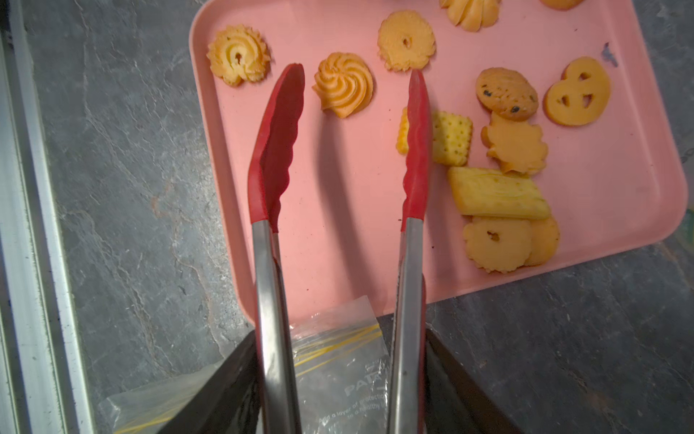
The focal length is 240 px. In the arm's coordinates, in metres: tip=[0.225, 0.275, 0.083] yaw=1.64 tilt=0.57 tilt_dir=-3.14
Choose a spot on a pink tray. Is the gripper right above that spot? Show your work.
Pink tray: pixel (613, 186)
Where the gripper would land: (338, 303)
Offset right in the image ≈ 0.195 m
Offset up in the image ≈ 0.077 m
Image right, in the arm's axes = (cos(yaw), sin(yaw)) = (cos(1.64), sin(1.64)) = (-0.069, 0.998)
Image up, in the arm's axes = (-sin(yaw), cos(yaw)) = (-0.998, -0.069)
Move = offset right × image right + offset up × image up = 0.195 × (-0.069, 0.998) + 0.077 × (-0.998, -0.069) = (-0.090, 0.189) m
New position = tip + move = (0.225, 0.275) + (-0.090, 0.189) = (0.135, 0.464) m
Distance to move = √((-0.090)² + 0.189²) = 0.209 m
Lined up (within 0.02 m)? 0.209 ≥ 0.02, so no
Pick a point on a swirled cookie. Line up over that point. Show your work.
Swirled cookie: pixel (343, 86)
Where the gripper would land: (338, 303)
Offset right in the image ≈ 0.001 m
Offset up in the image ≈ 0.134 m
Image right, in the arm's axes = (cos(yaw), sin(yaw)) = (cos(1.64), sin(1.64)) = (-0.069, 0.998)
Image up, in the arm's axes = (-sin(yaw), cos(yaw)) = (-0.998, -0.069)
Move = offset right × image right + offset up × image up = 0.001 × (-0.069, 0.998) + 0.134 × (-0.998, -0.069) = (-0.134, -0.008) m
New position = tip + move = (0.225, 0.275) + (-0.134, -0.008) = (0.091, 0.267) m
Distance to move = √((-0.134)² + (-0.008)²) = 0.134 m
Already lined up (within 0.02 m)? 0.134 ≥ 0.02, so no
